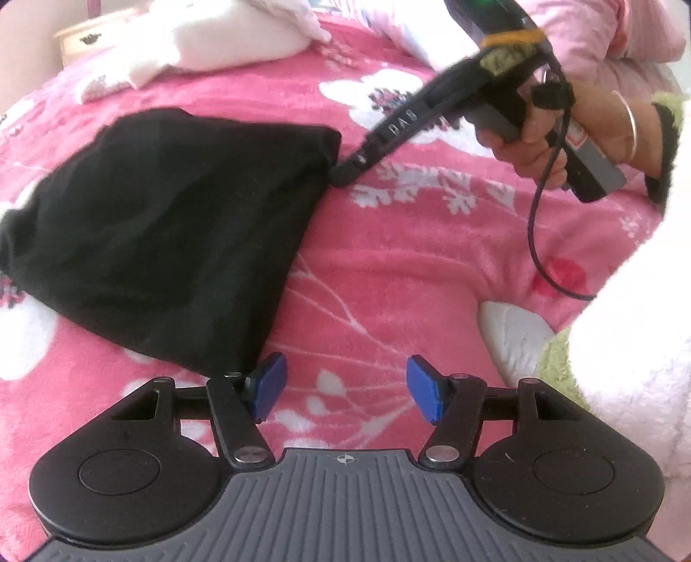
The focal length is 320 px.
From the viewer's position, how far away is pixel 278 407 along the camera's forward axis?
157 millimetres

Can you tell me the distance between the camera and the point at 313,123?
32.1 centimetres

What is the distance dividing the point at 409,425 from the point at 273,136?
9.60 inches

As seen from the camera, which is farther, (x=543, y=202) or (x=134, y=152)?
(x=543, y=202)

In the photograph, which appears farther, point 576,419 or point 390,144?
point 390,144

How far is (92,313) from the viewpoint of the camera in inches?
6.05

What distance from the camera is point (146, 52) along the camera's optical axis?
0.33 metres

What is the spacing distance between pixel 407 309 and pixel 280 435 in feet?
0.36

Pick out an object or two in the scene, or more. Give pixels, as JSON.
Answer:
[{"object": "thin black cable", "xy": [531, 232]}]

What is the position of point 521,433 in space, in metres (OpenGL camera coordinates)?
(0.040, -0.035, -0.063)

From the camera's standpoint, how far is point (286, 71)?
404 mm

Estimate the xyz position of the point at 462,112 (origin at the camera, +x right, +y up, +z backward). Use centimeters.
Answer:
(6.9, 10.4, -16.8)

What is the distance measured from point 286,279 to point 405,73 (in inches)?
17.95

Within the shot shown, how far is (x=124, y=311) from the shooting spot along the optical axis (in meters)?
0.16

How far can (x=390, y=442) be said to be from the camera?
0.509 feet

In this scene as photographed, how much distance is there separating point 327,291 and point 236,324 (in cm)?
6.1

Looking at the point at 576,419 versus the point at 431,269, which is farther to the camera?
the point at 431,269

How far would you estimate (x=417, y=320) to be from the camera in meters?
0.20
